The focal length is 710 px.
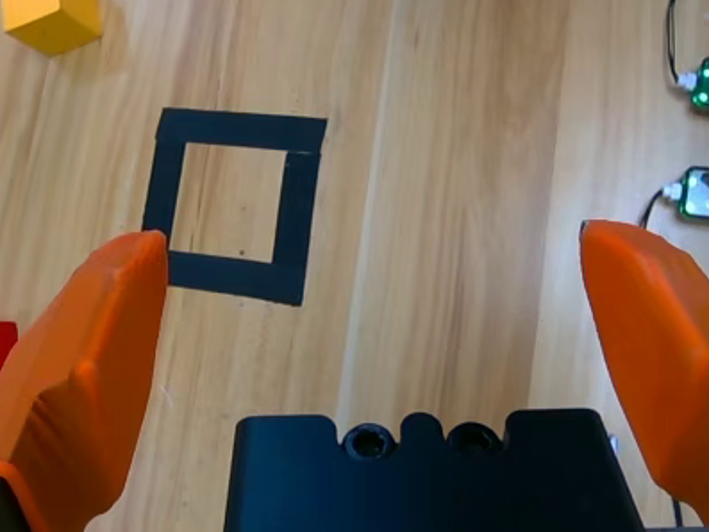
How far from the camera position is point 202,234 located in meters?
0.388

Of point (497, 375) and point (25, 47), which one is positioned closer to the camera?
point (497, 375)

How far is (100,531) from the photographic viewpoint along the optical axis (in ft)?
1.273

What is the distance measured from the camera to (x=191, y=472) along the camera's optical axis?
0.377 meters

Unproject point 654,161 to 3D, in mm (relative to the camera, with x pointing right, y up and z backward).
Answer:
(141, 49, -332)

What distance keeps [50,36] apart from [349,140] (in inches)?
7.70

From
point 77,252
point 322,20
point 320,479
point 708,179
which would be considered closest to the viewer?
point 320,479

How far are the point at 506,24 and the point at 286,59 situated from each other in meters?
0.120

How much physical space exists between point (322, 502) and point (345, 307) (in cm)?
29.0

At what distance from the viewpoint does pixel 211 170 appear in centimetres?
39.1

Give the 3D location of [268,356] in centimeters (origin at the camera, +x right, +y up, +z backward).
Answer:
(-4.5, -4.7, -37.2)

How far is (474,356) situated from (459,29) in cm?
16.8

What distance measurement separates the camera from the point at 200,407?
37.9 centimetres

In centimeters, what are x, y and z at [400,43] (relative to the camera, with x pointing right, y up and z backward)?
(2.5, 11.9, -36.9)

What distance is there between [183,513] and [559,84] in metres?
0.293

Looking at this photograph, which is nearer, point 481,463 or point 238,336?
point 481,463

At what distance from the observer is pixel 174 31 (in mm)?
406

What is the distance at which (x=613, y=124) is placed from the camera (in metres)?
0.338

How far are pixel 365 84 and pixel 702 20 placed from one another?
0.167 m

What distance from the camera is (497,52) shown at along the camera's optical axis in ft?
1.167

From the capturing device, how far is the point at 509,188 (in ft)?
1.141

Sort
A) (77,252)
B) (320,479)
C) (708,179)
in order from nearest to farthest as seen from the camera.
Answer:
(320,479) < (708,179) < (77,252)

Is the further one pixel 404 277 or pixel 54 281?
pixel 54 281
